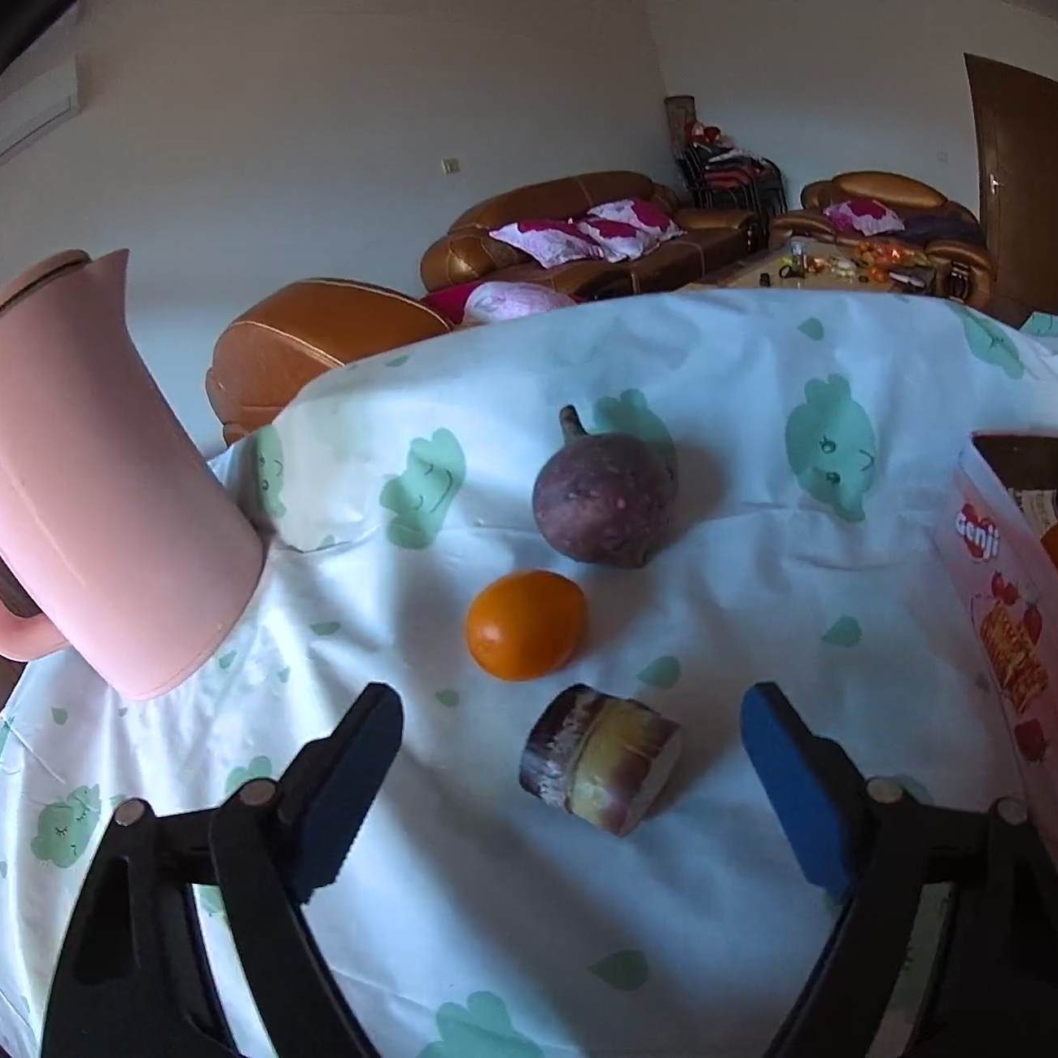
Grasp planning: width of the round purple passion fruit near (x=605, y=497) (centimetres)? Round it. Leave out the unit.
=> 5
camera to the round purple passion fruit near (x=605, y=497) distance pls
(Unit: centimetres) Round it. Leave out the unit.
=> 16
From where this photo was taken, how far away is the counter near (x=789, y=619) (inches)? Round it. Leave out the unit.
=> 6
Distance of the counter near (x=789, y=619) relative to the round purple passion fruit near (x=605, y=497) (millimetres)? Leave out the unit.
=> 74
